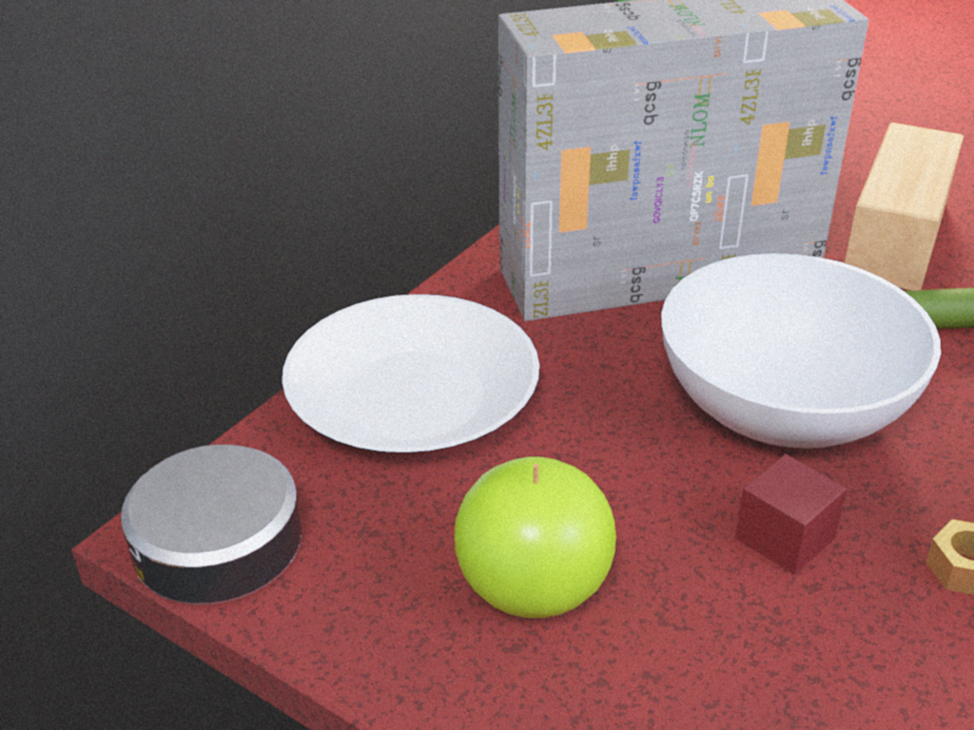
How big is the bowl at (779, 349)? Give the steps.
True size: about 14.7 cm
Opposite edges: (664, 343), (938, 359)
Size in the image = sqrt((938 - 664)^2 + (359 - 343)^2) = 274 px
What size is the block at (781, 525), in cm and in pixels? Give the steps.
True size: about 4.9 cm
Opposite edges: (764, 556), (813, 470)
Size in the image = sqrt((813 - 764)^2 + (556 - 470)^2) = 99 px
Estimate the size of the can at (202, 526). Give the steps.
True size: about 8.2 cm
Opposite edges: (128, 545), (296, 503)
Size in the image = sqrt((296 - 128)^2 + (545 - 503)^2) = 173 px
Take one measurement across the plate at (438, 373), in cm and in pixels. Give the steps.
True size: about 14.6 cm
Opposite edges: (283, 373), (537, 373)
Size in the image = 537 - 283 = 254 px
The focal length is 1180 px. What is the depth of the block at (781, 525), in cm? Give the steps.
Distance from the camera = focal length * true size / size in the image = 1180 * 4.9 / 99 = 58.4 cm
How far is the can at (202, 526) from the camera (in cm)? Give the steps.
Distance from the camera = focal length * true size / size in the image = 1180 * 8.2 / 173 = 55.9 cm
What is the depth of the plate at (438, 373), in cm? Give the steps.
Distance from the camera = focal length * true size / size in the image = 1180 * 14.6 / 254 = 67.8 cm
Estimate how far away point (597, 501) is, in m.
0.541
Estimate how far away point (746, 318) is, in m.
0.720
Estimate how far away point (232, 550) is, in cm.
55.4
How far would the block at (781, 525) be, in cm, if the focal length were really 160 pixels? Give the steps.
Distance from the camera = focal length * true size / size in the image = 160 * 4.9 / 99 = 7.9 cm
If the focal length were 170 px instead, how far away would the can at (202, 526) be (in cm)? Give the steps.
Distance from the camera = focal length * true size / size in the image = 170 * 8.2 / 173 = 8.1 cm
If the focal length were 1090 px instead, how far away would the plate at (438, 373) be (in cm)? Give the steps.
Distance from the camera = focal length * true size / size in the image = 1090 * 14.6 / 254 = 62.7 cm
